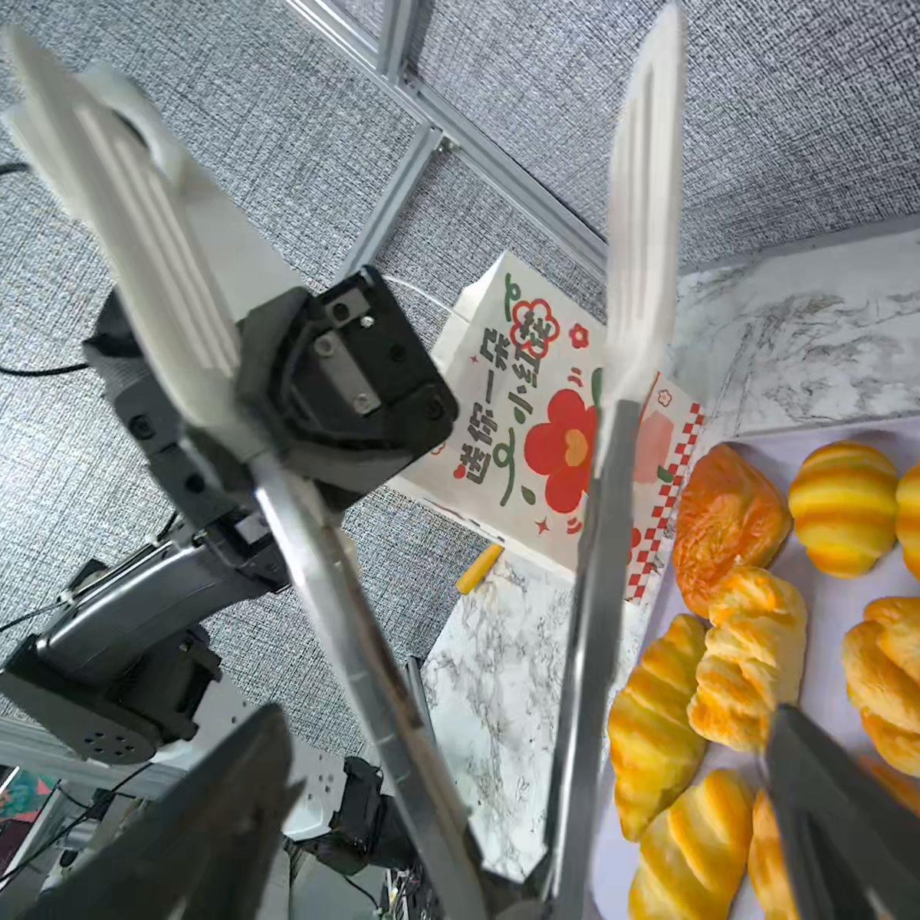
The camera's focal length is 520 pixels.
In the photo, the ruffled round pastry seen at (x=842, y=493) is found to the right of the gripper.
Right now, the golden croissant seen at (x=658, y=749) is thirty-two centimetres from the gripper tips.
The approach depth from the fingertips to the ruffled round pastry seen at (x=842, y=493) is about twenty-two centimetres.
